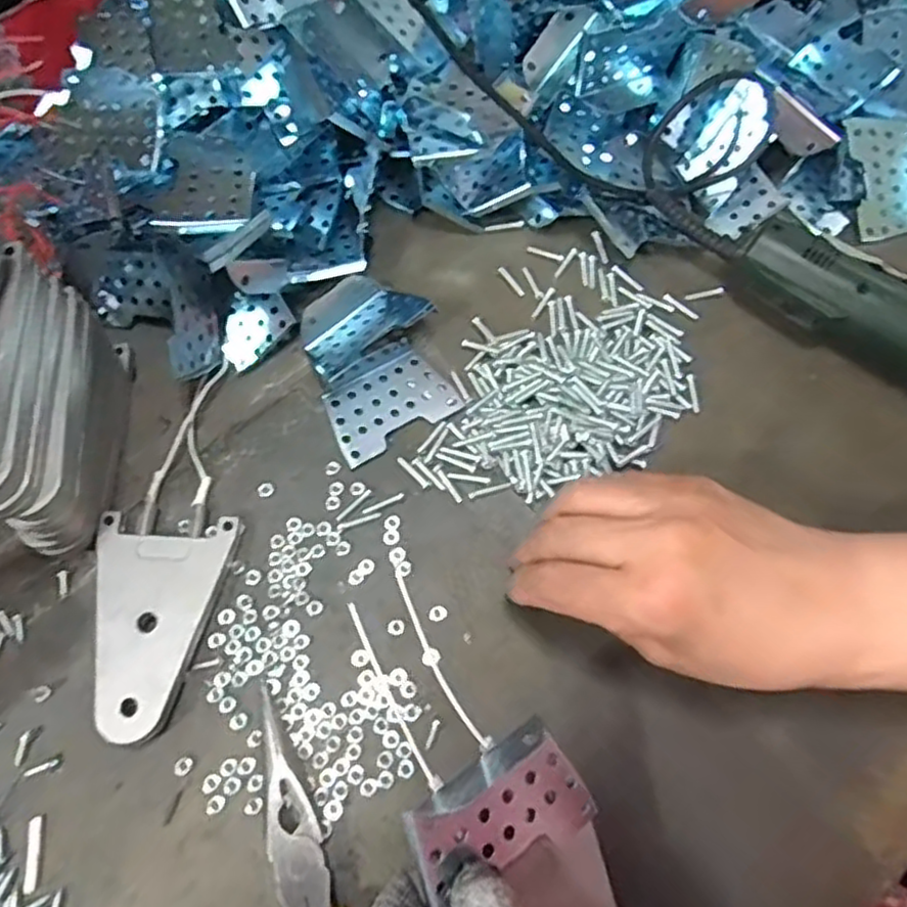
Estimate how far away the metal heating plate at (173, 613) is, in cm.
33.1
